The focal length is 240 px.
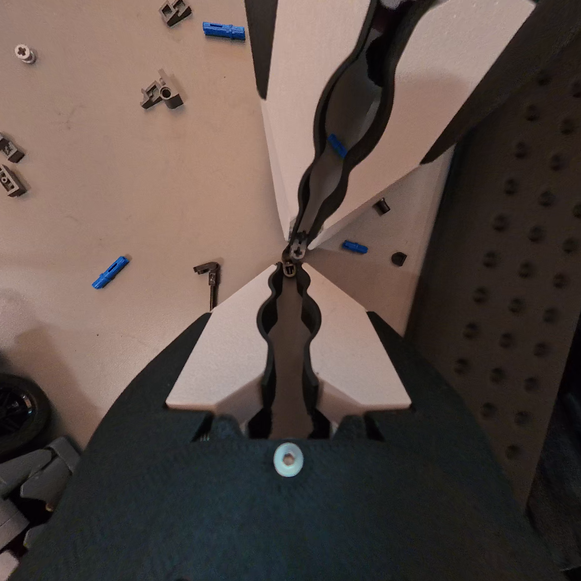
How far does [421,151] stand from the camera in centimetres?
8.7

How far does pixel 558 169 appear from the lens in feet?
0.47

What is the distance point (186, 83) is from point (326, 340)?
0.17 metres

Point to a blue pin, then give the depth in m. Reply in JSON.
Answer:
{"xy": [110, 272], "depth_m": 0.143}

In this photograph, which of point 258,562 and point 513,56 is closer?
point 258,562

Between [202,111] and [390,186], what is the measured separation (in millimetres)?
124

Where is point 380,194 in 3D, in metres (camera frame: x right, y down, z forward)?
(0.038, -0.040, 0.102)

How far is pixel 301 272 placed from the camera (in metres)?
0.12

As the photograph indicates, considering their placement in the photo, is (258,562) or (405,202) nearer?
(258,562)

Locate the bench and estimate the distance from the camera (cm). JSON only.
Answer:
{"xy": [157, 188], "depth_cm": 14.7}

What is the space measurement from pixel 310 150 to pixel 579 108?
0.576 ft

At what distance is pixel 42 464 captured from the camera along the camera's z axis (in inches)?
5.05

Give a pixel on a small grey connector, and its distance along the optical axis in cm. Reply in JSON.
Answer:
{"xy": [298, 248], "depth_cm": 13.7}

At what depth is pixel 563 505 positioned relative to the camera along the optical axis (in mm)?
258

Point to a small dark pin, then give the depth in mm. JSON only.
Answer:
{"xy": [289, 270], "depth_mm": 148}

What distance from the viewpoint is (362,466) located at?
0.158 ft

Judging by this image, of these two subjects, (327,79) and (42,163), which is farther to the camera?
(42,163)

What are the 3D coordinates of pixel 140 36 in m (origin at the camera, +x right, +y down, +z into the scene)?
(-0.088, -0.149, 0.143)

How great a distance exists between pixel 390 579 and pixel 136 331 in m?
0.16

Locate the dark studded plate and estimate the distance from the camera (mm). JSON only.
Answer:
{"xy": [518, 283], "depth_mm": 144}

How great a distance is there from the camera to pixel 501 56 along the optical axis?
67 millimetres

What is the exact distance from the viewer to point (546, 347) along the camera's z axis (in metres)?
0.15
